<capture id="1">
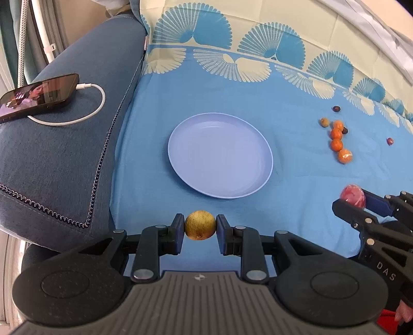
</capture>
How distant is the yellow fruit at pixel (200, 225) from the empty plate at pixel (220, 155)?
25.2 centimetres.
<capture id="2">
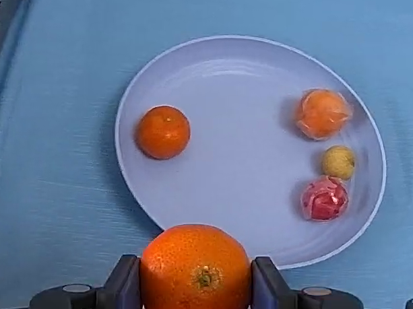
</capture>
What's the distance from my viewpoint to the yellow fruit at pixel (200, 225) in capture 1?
13.1 centimetres.
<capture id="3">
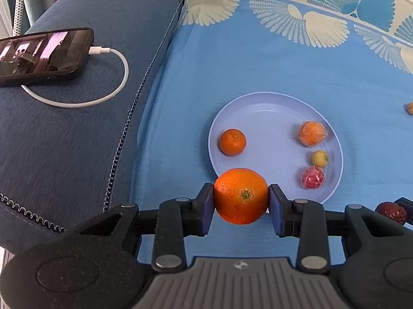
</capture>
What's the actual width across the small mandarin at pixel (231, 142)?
4.0 centimetres.
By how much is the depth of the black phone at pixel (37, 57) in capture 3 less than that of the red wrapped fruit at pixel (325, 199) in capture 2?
15.3 centimetres.
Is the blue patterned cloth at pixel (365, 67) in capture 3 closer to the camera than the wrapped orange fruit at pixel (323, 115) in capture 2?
No.
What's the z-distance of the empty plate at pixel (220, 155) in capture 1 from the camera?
37.0 centimetres.
